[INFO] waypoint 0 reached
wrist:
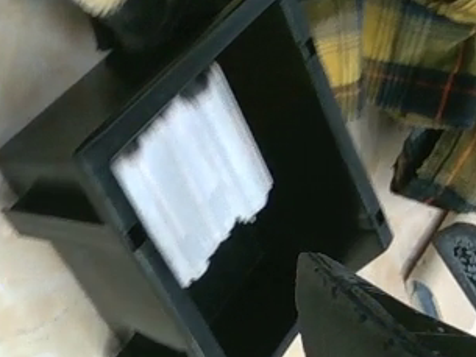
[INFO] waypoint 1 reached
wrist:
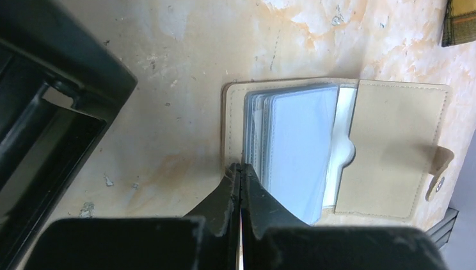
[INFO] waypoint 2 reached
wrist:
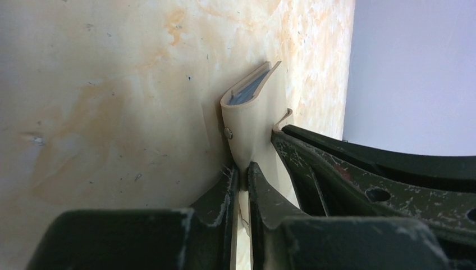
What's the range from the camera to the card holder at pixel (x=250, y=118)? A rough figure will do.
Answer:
approx. 0.12 m
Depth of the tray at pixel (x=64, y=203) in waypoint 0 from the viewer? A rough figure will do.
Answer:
approx. 0.22 m
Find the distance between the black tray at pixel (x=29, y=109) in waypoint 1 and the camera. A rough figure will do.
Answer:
approx. 0.06 m
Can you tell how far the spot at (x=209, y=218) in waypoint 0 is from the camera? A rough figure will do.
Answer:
approx. 0.24 m
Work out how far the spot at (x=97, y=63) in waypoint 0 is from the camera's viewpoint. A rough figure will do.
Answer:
approx. 0.29 m
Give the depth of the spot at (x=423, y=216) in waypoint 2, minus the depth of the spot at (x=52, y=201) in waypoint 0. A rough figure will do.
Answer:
-0.15 m
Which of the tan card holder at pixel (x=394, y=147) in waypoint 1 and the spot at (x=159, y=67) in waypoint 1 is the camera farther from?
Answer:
the tan card holder at pixel (x=394, y=147) in waypoint 1
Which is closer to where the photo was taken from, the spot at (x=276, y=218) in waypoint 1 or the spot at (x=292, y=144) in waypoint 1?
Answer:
the spot at (x=276, y=218) in waypoint 1
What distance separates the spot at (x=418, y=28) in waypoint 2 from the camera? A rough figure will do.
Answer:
approx. 0.50 m
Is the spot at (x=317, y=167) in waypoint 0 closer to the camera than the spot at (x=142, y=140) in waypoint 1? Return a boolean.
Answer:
false
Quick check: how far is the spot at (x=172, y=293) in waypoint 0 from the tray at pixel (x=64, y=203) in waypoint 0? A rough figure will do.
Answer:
approx. 0.05 m
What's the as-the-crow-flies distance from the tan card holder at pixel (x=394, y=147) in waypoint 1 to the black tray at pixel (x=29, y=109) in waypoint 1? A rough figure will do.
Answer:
approx. 0.20 m
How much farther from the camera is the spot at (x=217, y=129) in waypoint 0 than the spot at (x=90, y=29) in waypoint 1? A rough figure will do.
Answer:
0.14 m
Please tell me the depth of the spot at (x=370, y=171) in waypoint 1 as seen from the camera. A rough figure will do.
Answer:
approx. 0.19 m
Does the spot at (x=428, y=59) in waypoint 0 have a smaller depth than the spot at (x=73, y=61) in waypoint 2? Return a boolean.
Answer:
false
